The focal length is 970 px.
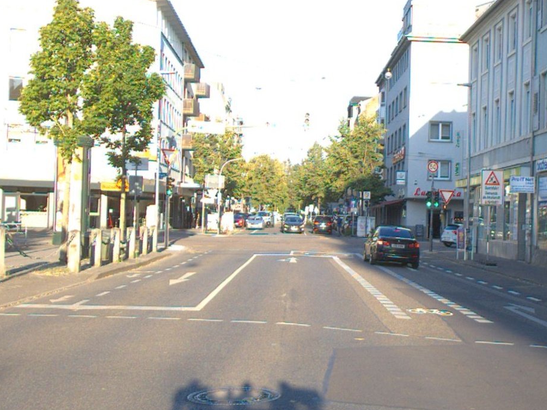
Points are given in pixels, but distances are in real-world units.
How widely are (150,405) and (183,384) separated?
96 centimetres

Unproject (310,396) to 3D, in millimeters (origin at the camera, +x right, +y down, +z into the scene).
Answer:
(308, 1514, 8000)

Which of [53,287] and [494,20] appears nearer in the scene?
[53,287]

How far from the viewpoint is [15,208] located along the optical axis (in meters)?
66.1

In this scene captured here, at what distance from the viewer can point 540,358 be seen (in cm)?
1080

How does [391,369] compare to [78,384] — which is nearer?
[78,384]

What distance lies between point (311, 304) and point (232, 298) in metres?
1.74

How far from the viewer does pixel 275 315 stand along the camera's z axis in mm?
14776

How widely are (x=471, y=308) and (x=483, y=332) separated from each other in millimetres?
3961

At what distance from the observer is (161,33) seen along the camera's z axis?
234 ft

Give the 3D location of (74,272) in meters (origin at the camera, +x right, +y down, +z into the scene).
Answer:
(-5.08, 1.66, 24.99)

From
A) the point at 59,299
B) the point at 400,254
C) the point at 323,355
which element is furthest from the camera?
the point at 400,254

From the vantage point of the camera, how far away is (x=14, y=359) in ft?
34.0

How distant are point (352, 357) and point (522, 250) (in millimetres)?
31201

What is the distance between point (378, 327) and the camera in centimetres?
1358

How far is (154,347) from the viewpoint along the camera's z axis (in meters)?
11.1

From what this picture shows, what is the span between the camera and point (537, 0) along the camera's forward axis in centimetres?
3775

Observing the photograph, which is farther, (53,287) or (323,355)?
(53,287)

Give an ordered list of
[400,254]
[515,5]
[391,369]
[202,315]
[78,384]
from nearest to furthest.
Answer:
[78,384] < [391,369] < [202,315] < [400,254] < [515,5]

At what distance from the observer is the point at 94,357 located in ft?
34.3

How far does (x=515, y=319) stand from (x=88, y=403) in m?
10.1

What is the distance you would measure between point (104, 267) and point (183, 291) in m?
9.11

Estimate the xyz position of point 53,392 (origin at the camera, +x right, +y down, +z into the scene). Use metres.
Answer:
(-1.89, 1.54, 8.40)
